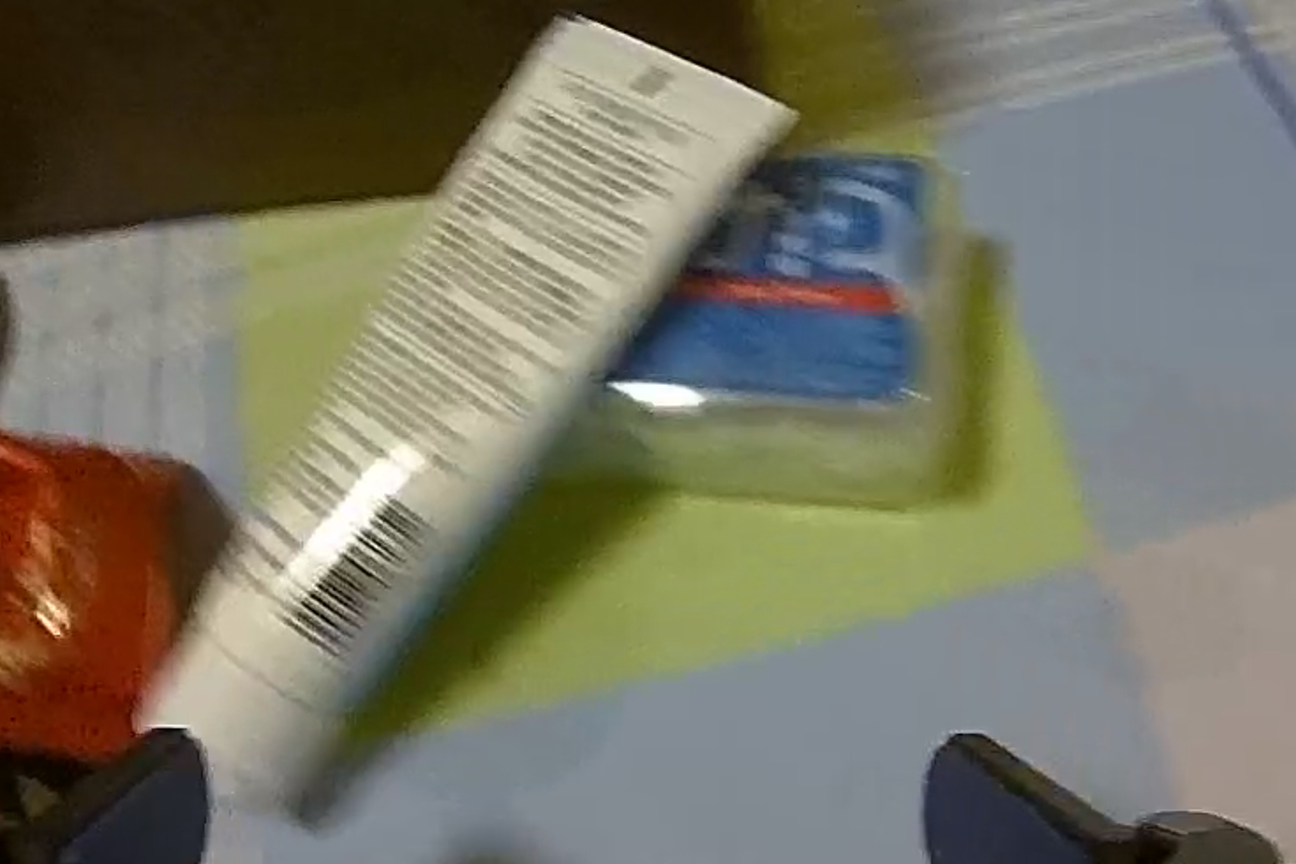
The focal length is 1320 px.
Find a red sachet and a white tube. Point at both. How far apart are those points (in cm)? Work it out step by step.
Red sachet: pixel (83, 603), depth: about 20.7 cm
White tube: pixel (572, 205), depth: about 20.6 cm
Offset across the image: about 10.3 cm
Depth offset = 20.7 - 20.6 = 0.1 cm
Straight-line distance = sqrt(offset across the image^2 + depth offset^2) = sqrt(10.3^2 + 0.1^2) = 10.3 cm
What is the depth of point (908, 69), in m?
0.263
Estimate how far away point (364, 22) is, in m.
0.228
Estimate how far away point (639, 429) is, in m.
0.213
